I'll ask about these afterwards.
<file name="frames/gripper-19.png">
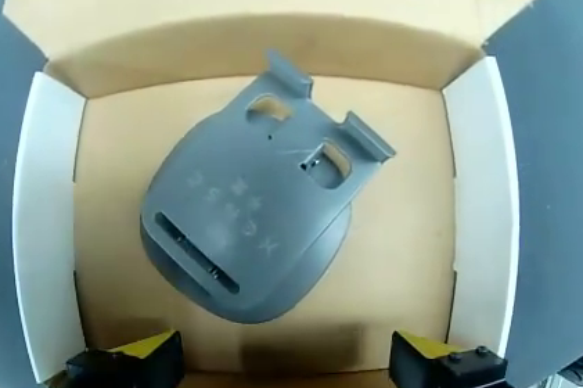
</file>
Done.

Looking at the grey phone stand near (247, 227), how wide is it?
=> 0.076 meters
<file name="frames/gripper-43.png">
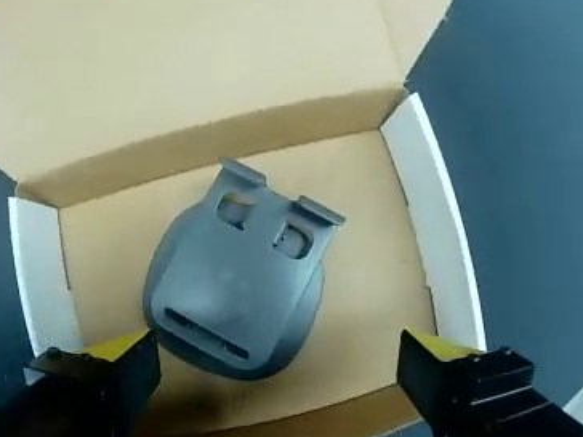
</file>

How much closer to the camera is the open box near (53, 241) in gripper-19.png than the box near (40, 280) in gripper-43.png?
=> 0.026 meters
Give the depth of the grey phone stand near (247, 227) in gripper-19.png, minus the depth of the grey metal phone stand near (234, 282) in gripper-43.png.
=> -0.044 meters
